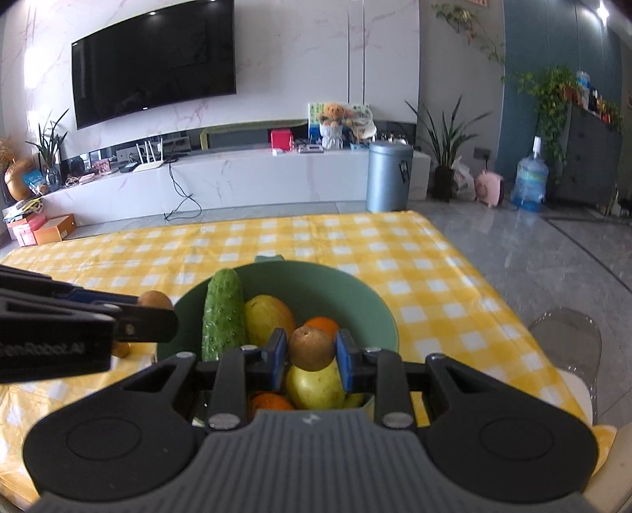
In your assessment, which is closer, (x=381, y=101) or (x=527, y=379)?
(x=527, y=379)

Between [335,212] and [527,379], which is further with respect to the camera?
[335,212]

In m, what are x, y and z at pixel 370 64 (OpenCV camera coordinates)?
(0.380, -1.306, 1.576)

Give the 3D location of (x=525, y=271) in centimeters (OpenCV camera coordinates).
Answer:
(102.9, 2.8, 115.9)

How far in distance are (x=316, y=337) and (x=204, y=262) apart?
37.6 centimetres

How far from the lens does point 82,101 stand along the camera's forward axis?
1332 millimetres

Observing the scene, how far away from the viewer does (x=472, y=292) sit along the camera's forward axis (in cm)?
38.4

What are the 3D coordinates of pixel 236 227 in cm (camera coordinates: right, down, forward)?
(-15.0, -7.6, 57.3)

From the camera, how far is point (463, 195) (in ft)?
6.149

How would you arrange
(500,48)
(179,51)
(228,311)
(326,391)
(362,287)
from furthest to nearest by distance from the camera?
(500,48) > (179,51) > (362,287) > (228,311) > (326,391)

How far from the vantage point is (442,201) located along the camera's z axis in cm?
185.7

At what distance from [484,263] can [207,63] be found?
6.166 ft

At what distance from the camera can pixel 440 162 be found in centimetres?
181.4

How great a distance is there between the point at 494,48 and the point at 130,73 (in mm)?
2587

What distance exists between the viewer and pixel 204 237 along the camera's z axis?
21.25 inches

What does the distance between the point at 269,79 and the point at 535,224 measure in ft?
6.670

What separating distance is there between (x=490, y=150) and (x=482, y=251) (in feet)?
3.994

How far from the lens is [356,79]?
1632mm

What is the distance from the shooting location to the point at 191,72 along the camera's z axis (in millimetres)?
1406

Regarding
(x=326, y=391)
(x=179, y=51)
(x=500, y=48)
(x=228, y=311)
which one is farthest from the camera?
(x=500, y=48)

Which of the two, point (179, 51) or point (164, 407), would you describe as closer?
point (164, 407)

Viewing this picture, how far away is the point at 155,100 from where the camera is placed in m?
1.464

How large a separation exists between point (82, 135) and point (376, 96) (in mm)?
2140
